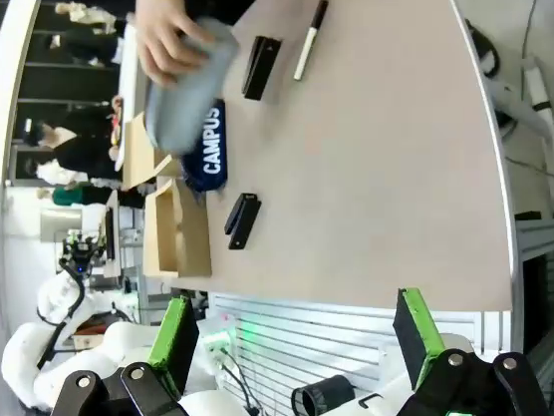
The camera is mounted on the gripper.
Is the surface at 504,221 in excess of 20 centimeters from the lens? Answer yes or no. Yes
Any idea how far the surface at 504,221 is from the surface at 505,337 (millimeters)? 203 millimeters
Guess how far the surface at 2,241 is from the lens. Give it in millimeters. 4609 millimeters
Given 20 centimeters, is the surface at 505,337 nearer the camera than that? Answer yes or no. No
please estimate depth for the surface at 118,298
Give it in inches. 93.5 inches
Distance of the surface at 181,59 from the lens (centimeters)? 45.2 centimeters
